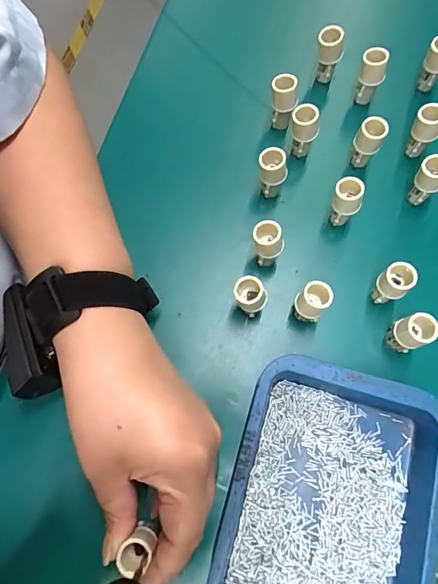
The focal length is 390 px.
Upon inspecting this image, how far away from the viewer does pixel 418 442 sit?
25.6 cm

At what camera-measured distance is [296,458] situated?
253 mm

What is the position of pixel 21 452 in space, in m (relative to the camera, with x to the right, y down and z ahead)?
(-0.138, 0.112, 0.273)

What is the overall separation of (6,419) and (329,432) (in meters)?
0.22

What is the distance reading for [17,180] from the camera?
229 mm

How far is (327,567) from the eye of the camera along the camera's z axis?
0.761ft

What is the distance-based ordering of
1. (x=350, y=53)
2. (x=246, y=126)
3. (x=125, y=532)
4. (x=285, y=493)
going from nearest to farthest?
(x=125, y=532) → (x=285, y=493) → (x=246, y=126) → (x=350, y=53)

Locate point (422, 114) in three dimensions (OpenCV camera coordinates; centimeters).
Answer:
(14.6, -12.7, 28.2)

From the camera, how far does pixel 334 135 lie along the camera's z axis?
36.3cm

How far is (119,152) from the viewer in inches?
18.76

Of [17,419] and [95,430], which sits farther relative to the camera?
[17,419]

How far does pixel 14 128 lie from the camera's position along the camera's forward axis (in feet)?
0.75

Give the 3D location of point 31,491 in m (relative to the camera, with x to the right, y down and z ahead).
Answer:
(-0.128, 0.136, 0.267)

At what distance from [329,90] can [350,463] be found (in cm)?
29.5

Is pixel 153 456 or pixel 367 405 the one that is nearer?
pixel 153 456

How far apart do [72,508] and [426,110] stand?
0.37 m

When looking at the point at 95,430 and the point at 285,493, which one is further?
the point at 285,493

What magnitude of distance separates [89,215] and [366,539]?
0.26 metres

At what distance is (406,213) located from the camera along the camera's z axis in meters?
0.31

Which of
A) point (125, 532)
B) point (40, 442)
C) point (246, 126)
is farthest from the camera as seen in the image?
point (246, 126)

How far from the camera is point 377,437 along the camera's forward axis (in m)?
0.26

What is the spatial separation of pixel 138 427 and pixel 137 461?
1.6 centimetres

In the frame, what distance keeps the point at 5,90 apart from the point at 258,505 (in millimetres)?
282
